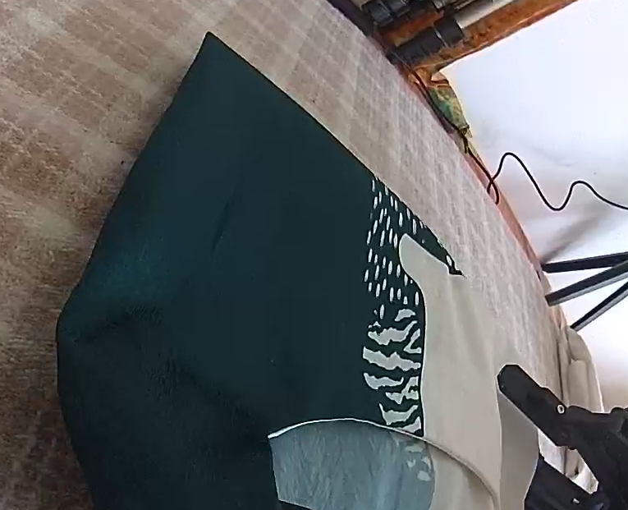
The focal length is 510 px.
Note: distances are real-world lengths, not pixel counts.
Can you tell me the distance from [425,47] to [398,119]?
0.111m

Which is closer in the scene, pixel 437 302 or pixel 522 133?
pixel 437 302

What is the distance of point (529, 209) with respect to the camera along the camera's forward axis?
1.986 ft

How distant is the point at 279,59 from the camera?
259mm

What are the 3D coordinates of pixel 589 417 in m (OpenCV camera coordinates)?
(0.141, 0.072, 0.215)

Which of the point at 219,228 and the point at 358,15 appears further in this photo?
the point at 358,15

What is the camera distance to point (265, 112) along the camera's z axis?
0.191 metres

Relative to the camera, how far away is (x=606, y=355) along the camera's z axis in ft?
2.551

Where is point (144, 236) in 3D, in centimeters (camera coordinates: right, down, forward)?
(-4.5, -0.6, 13.0)

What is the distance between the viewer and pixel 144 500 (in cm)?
8.1

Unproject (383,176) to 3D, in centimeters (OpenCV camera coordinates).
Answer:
(4.2, -4.7, 29.4)

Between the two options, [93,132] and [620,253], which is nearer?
[93,132]

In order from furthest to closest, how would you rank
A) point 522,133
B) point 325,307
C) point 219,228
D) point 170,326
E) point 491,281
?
1. point 522,133
2. point 491,281
3. point 325,307
4. point 219,228
5. point 170,326

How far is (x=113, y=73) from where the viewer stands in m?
0.160

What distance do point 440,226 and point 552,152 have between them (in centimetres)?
30.4

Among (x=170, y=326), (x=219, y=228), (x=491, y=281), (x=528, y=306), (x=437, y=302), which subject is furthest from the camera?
(x=528, y=306)

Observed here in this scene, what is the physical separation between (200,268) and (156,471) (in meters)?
0.065

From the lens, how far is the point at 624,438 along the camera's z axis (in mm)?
199

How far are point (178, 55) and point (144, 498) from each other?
17.2 cm

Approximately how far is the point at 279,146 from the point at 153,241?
7.5 cm

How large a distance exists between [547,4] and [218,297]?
16.59 inches

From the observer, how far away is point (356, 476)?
154mm

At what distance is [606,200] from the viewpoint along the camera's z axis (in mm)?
529
